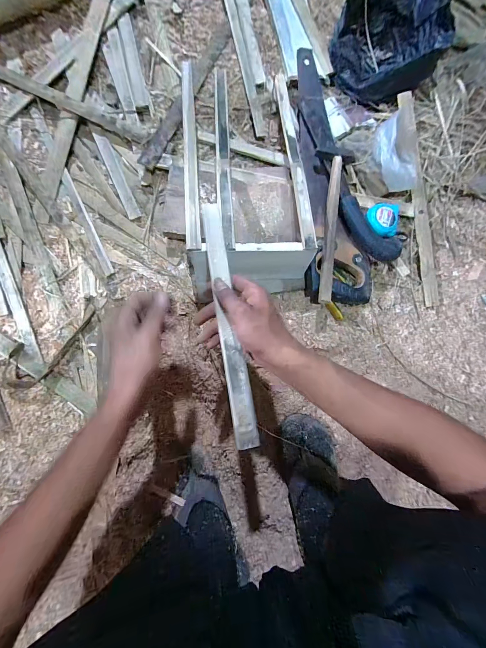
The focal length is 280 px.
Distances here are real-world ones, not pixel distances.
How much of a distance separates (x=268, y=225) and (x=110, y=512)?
1.747 ft

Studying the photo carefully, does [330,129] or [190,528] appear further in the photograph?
[330,129]

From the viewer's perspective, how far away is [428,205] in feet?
1.82

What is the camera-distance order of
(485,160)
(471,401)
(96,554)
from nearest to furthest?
(96,554) < (471,401) < (485,160)

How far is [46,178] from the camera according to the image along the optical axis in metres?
0.51

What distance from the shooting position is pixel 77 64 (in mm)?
523

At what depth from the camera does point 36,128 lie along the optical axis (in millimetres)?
523

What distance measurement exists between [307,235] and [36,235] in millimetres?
462

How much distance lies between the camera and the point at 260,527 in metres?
0.51

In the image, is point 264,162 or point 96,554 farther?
point 264,162

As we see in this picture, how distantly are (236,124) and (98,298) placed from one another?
16.85 inches

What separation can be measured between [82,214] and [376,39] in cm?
67.3

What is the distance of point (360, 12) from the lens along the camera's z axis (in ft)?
1.68

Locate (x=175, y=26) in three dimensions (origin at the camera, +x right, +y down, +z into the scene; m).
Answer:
(-0.134, -0.586, 0.558)

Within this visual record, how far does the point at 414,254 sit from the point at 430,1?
440mm

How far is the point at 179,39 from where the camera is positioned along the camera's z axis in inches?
21.72

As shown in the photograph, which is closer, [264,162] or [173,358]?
[173,358]

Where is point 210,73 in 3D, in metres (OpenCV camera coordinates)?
(-0.063, -0.481, 0.542)

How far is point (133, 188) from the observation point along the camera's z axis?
0.52 meters

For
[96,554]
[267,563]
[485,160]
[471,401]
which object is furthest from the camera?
[485,160]

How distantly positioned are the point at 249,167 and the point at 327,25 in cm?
36.6

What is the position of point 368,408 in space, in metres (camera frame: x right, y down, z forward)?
(0.135, 0.091, 0.304)

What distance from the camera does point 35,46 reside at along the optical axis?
53.2 centimetres
